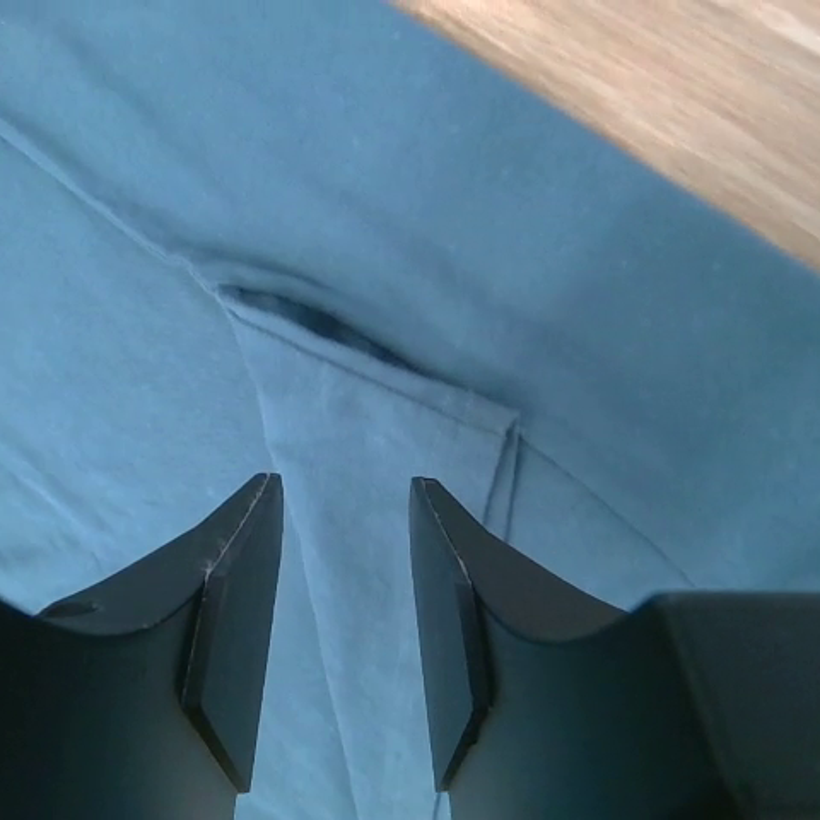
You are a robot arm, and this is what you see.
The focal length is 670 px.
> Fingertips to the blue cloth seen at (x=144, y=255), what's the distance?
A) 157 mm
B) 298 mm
A
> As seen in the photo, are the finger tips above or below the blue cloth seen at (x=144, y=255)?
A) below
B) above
A
